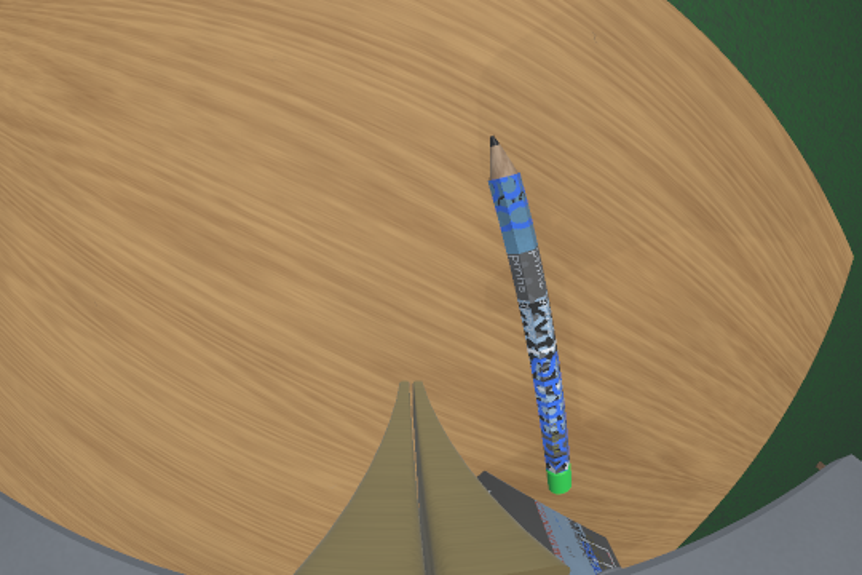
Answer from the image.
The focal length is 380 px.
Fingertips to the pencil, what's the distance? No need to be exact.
0.05 meters
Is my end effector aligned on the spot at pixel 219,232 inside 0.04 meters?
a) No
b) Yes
a
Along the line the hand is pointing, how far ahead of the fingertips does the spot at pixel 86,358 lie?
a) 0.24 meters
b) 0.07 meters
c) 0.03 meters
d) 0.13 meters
c
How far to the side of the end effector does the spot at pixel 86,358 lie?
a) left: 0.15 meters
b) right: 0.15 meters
a
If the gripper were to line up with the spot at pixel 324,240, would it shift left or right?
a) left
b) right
a
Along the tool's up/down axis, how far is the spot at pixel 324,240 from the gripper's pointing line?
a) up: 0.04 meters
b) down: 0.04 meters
a
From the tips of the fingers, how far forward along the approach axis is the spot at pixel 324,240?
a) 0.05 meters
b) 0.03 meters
b
